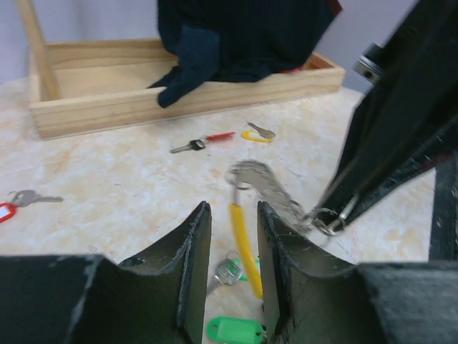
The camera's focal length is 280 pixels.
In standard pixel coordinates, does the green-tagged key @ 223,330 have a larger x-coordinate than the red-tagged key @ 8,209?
Yes
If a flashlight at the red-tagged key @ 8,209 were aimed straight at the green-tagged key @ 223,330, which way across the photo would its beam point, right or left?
Right
